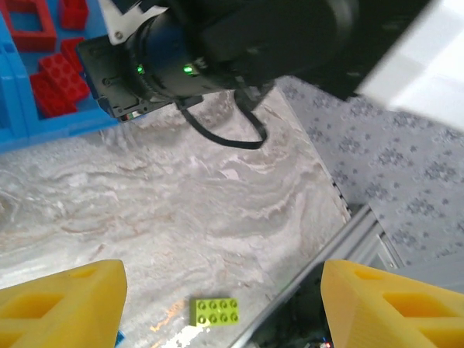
The planar move that aligns the end effector with the green lego is 0.3 inches to the left and 10.7 inches down.
